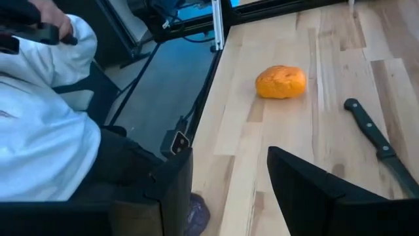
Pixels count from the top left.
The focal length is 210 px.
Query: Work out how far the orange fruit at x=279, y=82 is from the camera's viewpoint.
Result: 373 mm
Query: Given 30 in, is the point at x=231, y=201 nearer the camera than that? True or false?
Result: True
